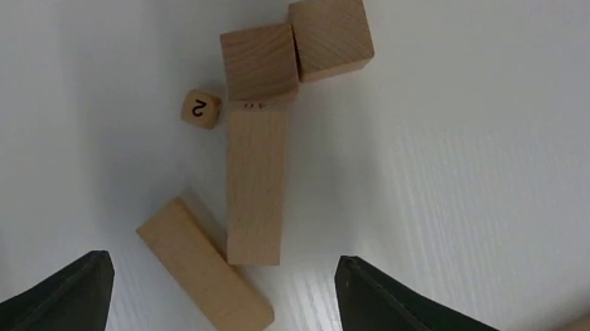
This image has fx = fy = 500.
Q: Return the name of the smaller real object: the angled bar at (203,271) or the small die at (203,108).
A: The small die.
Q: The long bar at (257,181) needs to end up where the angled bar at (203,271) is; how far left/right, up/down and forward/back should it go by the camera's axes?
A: Left: 24 mm, down: 40 mm, forward: 22 mm.
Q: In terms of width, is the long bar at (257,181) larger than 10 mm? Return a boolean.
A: True
